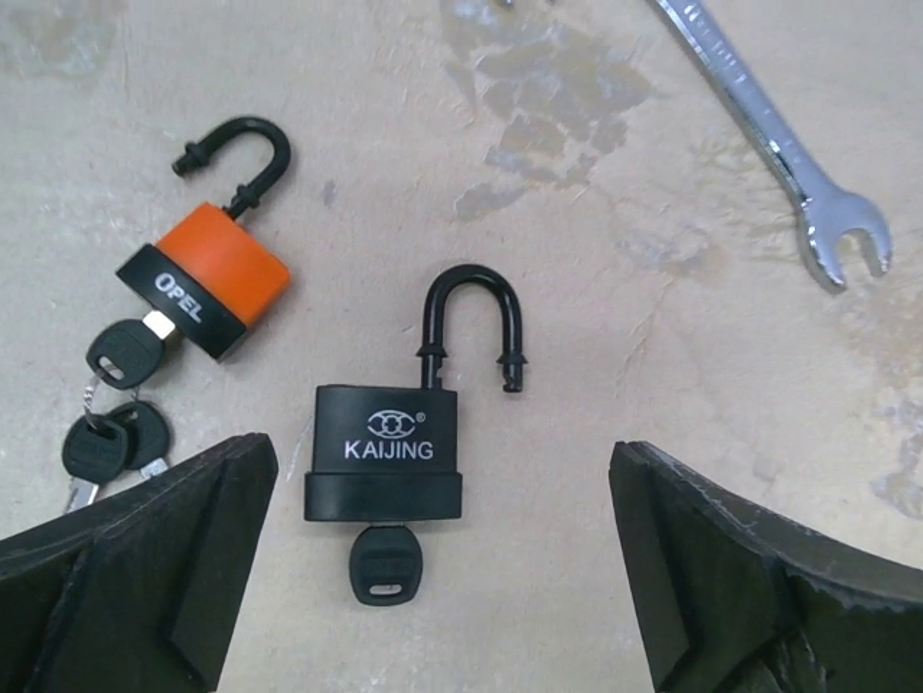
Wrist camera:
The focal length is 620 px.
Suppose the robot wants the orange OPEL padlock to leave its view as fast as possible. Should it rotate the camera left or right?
right
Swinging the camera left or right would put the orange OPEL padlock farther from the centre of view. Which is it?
right
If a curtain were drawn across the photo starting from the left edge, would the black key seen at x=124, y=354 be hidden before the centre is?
yes
